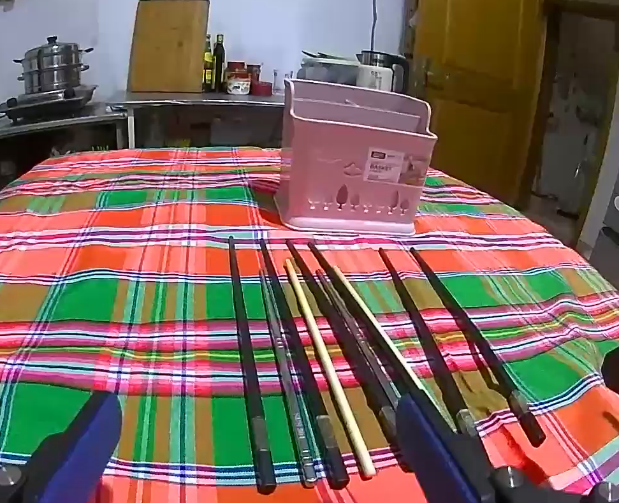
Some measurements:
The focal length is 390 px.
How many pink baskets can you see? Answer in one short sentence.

I can see one pink basket.

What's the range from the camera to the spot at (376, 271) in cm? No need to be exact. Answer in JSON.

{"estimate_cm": 33}

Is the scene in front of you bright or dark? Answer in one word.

Bright

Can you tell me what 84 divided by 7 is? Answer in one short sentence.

84 divided by 7 is 12.

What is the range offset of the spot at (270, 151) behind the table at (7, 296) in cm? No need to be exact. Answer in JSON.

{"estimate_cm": 45}

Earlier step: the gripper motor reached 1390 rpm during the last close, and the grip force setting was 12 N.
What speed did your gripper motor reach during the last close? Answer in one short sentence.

My gripper motor reached 1390 rpm.

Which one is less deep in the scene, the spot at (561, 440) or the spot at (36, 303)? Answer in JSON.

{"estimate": "spot at (561, 440)"}

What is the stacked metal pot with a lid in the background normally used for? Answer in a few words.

Steaming or cooking food

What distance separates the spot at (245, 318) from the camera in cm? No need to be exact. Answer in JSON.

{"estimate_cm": 25}

